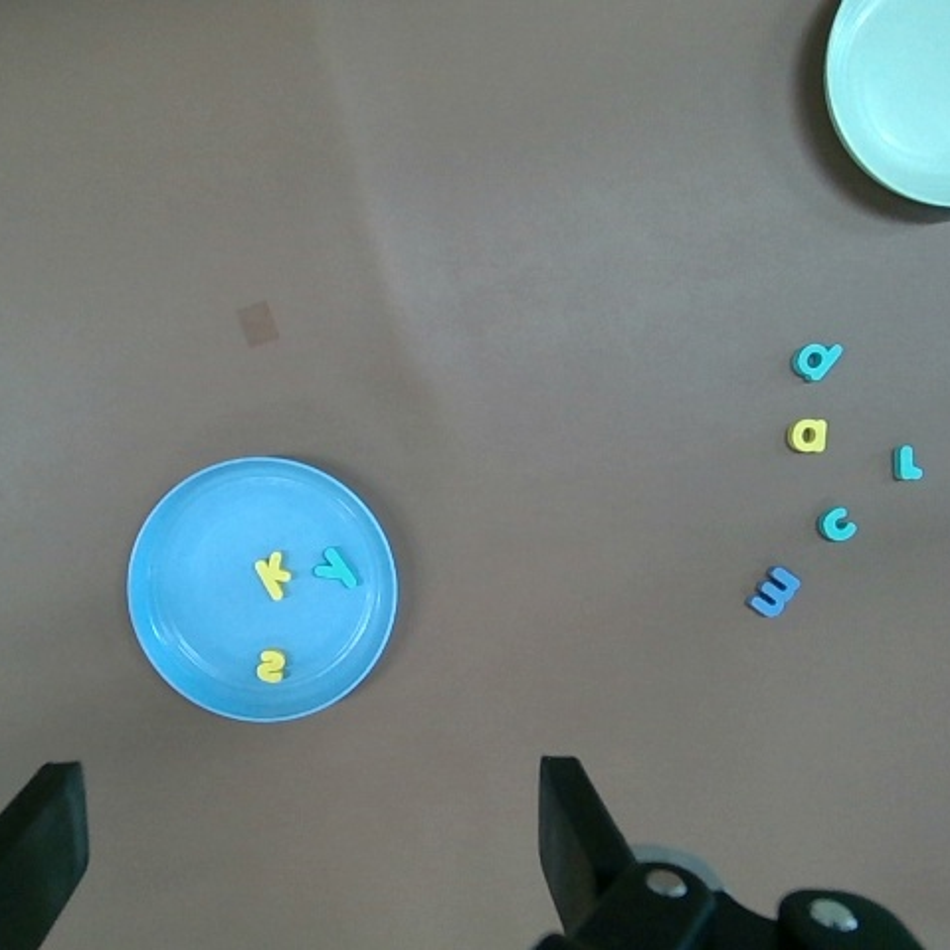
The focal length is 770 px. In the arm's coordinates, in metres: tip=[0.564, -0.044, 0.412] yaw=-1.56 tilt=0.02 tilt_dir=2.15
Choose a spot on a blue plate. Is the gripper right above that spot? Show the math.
Blue plate: at (206, 614)
Spot straight below the gripper: (359, 515)
Error right in the picture ~ -0.118 m
Error up in the picture ~ -0.076 m
Picture right, in the arm's axes = (cos(yaw), sin(yaw)) = (cos(-1.56), sin(-1.56)) = (0.011, -1.000)
Picture up, in the arm's axes = (-sin(yaw), cos(yaw)) = (1.000, 0.011)
Move = error right * picture right + error up * picture up = -0.118 * (0.011, -1.000) + (-0.076) * (1.000, 0.011) = (-0.077, 0.117) m
Goal = tip + move = (0.564, -0.044) + (-0.077, 0.117) = (0.487, 0.073) m
Length of the move = sqrt((-0.077)**2 + 0.117**2) = 0.140 m
Lined up (within 0.02 m)? 0.140 >= 0.02, so no
